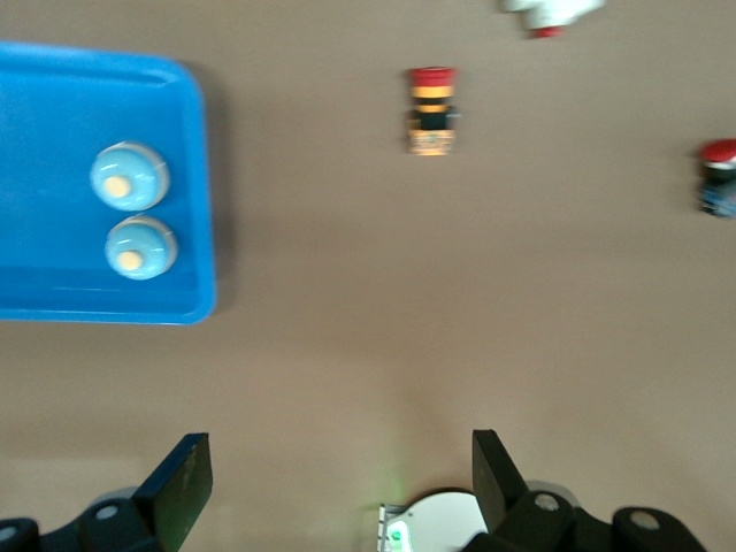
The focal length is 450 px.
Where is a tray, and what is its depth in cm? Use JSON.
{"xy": [69, 305], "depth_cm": 47.3}
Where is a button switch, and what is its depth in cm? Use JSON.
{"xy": [129, 177], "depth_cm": 40.0}
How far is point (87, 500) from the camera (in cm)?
63.3
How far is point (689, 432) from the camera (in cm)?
65.1
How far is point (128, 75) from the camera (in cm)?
39.8
